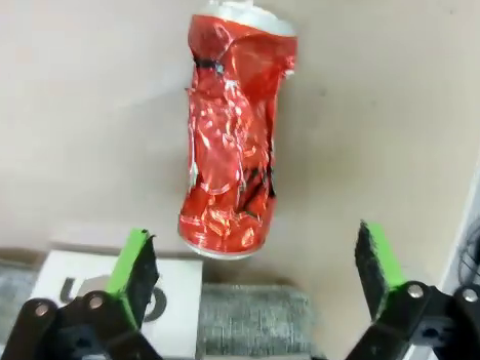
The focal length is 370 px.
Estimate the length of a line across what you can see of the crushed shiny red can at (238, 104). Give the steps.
Actual size ≈ 12.9 cm
Edge pixels: (231, 258), (244, 2)
Size in the image = √((244 − 231)² + (258 − 2)²) = 256 px
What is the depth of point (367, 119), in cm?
22.5
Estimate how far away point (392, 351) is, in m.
0.07
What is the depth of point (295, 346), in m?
0.19
